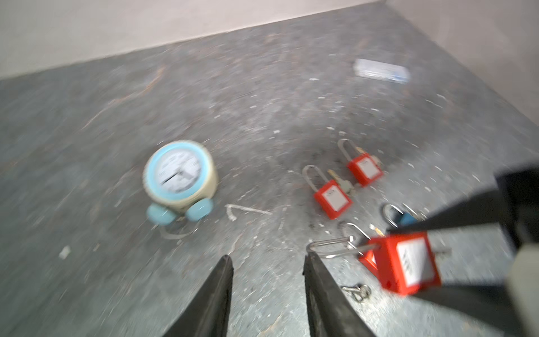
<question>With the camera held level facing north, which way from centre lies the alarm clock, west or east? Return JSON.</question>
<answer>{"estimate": "west"}</answer>
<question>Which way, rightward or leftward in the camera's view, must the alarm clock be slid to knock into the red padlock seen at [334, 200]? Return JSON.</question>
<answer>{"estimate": "rightward"}</answer>
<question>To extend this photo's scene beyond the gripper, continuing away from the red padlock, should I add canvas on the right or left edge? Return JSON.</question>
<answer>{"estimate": "left"}</answer>
